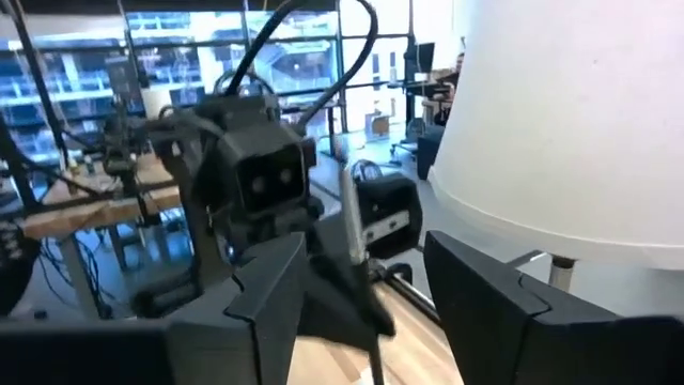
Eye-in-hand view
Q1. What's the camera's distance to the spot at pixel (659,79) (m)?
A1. 0.19 meters

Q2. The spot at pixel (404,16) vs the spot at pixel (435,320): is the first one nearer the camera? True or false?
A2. false

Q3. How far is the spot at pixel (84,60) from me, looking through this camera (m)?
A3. 3.88 meters

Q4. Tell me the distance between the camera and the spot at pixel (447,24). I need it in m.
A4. 4.71 meters

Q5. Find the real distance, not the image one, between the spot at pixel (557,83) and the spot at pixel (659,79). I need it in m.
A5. 0.05 meters

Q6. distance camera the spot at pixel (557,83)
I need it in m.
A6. 0.22 meters

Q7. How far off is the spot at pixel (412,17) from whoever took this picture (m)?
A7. 4.89 meters

